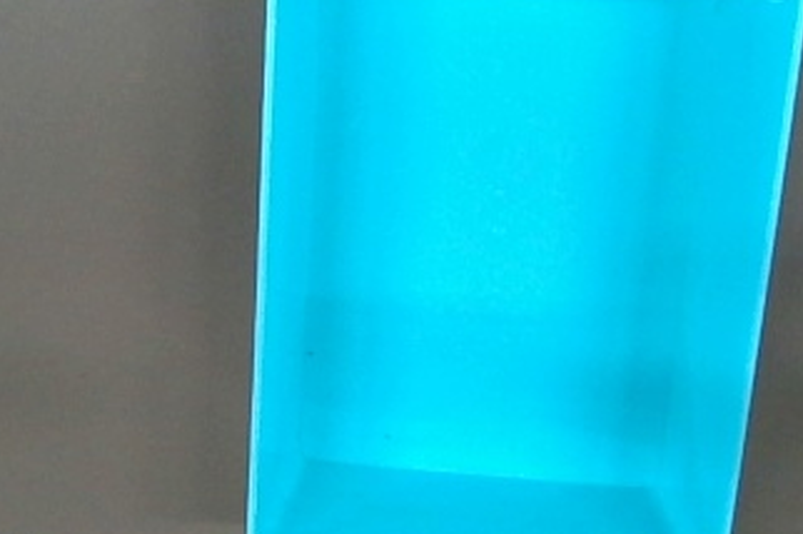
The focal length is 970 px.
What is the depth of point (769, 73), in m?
0.452
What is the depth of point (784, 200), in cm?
54.3
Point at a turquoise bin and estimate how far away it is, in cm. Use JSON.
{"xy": [298, 238], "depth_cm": 52.6}
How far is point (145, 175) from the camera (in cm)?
56.1
